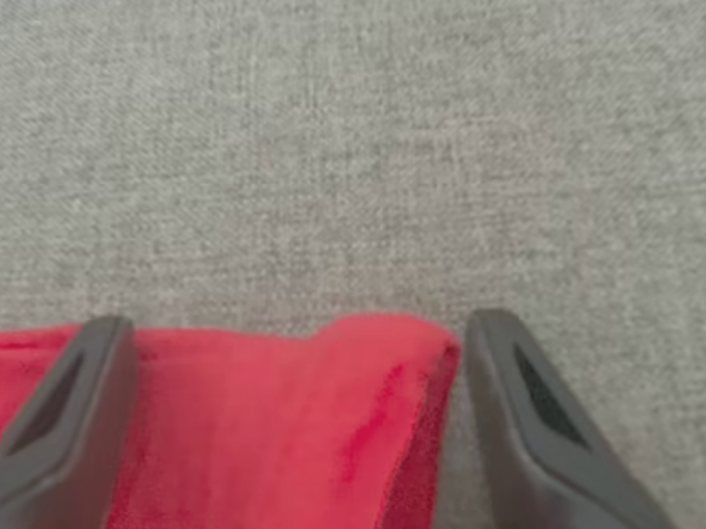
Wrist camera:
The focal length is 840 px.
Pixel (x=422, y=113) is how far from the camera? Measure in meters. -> 0.120 meters.
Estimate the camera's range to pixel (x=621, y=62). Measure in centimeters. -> 12.1 centimeters.
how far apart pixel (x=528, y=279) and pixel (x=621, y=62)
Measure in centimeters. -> 3.8 centimeters.
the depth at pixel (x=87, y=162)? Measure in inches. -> 4.9 inches.
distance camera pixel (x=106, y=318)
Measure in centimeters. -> 10.4 centimeters.
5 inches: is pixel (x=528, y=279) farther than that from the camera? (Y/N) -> N.
